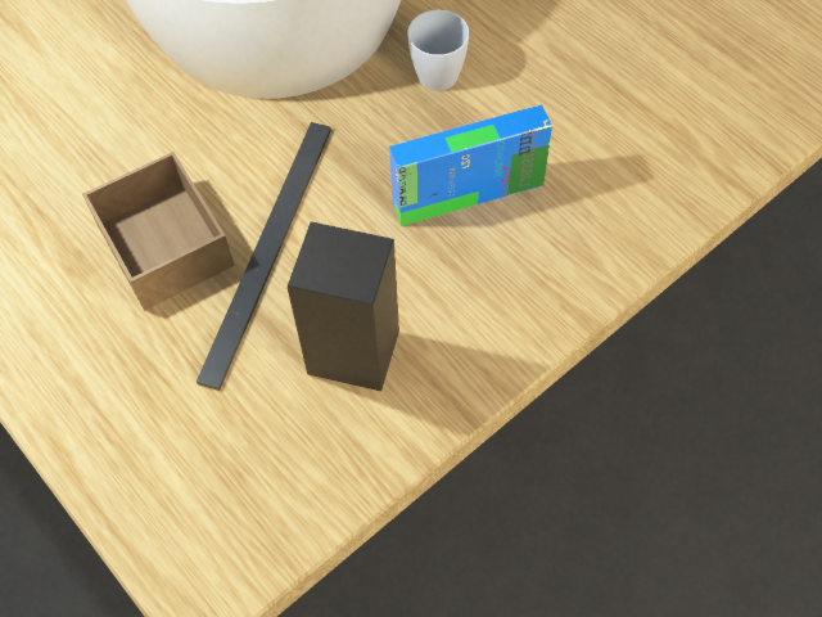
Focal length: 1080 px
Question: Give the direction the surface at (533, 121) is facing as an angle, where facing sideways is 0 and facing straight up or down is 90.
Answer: ~89 deg

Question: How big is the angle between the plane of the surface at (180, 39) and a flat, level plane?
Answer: ~82 deg

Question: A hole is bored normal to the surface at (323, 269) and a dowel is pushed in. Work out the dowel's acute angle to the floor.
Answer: ~90 deg

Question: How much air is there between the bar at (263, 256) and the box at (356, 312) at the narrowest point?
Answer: ~5 cm

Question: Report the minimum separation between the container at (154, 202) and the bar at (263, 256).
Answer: ~1 cm

